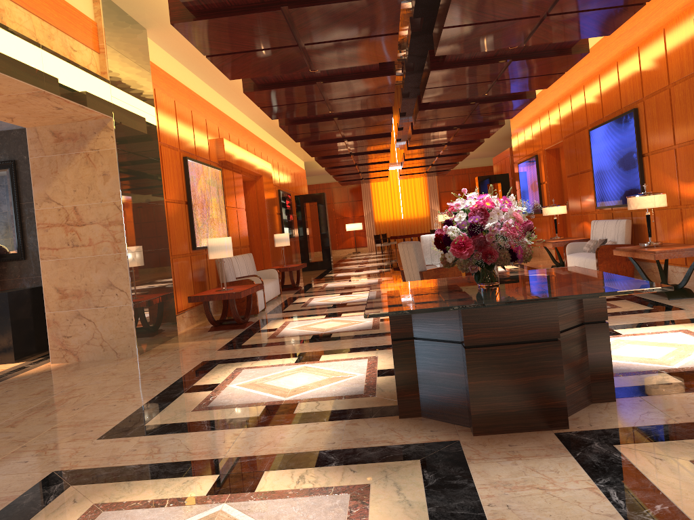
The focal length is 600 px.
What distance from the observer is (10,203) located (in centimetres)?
799

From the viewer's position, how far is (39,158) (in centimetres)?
689

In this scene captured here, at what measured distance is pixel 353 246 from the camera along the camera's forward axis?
31.1 meters

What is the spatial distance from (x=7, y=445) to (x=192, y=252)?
5.51 meters

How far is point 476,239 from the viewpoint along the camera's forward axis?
3691 millimetres

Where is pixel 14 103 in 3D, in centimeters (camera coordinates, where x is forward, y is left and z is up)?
(578, 320, 128)

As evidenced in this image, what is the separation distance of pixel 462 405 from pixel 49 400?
365 cm

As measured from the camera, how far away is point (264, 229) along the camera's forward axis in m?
14.7

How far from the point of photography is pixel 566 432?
10.5ft

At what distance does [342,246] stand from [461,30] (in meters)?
24.6

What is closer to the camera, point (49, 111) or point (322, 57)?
point (49, 111)

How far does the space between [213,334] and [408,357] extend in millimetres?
4812

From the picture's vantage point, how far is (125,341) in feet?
22.5

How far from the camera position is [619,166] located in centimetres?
972

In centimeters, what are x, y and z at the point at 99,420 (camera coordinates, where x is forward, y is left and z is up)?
(435, 179, -134)

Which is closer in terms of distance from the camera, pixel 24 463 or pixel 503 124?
pixel 24 463

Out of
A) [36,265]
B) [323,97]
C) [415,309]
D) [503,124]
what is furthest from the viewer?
[503,124]

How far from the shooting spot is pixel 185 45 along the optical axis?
895 cm

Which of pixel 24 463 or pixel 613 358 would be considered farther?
pixel 613 358

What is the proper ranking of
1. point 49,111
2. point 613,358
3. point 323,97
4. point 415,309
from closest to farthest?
point 415,309, point 613,358, point 49,111, point 323,97

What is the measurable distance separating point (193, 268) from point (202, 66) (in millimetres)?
3448

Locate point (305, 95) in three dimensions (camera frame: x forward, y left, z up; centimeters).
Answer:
(906, 62, 212)

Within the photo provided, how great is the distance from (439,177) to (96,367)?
25724mm
